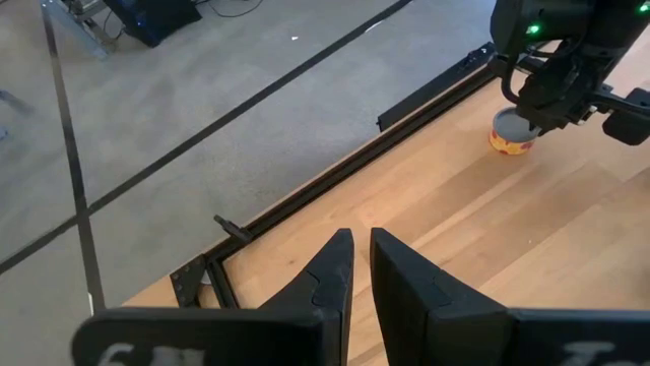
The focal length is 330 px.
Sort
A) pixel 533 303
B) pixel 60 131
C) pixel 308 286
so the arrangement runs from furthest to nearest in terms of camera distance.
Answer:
pixel 60 131
pixel 533 303
pixel 308 286

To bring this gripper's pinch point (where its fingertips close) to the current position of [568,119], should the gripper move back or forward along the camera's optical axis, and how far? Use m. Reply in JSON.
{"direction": "forward", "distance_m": 0.231}

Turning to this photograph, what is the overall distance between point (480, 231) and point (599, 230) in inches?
5.54

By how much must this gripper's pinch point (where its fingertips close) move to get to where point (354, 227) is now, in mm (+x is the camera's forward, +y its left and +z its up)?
(389, -31, -43)

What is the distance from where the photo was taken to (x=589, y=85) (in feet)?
1.117

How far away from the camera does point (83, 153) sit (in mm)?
2123

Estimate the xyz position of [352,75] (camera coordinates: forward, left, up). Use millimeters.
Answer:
(1840, -141, 619)

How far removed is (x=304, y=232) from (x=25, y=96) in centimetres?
331.8

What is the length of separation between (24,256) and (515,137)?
2.434 metres

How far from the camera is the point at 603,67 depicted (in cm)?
33.4

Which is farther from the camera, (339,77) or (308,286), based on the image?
(339,77)

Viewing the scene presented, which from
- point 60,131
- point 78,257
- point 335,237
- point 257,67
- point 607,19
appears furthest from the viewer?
point 60,131

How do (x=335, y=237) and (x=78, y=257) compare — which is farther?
(x=78, y=257)

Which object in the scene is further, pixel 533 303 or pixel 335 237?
pixel 533 303

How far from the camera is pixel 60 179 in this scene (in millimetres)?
2057

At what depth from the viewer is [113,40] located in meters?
2.684

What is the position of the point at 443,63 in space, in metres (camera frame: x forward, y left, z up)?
(1.725, -0.609, 0.647)

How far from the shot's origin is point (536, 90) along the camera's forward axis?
35.7 centimetres

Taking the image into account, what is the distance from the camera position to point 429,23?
1.889 metres

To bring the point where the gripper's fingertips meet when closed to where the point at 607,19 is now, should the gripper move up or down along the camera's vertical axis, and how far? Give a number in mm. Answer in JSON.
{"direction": "up", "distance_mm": 174}

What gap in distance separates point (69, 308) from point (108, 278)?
226mm

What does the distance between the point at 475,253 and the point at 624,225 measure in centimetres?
18.2

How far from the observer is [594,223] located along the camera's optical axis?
418 mm

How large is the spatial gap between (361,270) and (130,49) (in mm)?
2905

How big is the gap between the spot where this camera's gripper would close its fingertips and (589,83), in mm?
372

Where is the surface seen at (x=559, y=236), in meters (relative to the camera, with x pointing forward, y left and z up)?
(0.422, -0.300, -0.065)

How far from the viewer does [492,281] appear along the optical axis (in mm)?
419
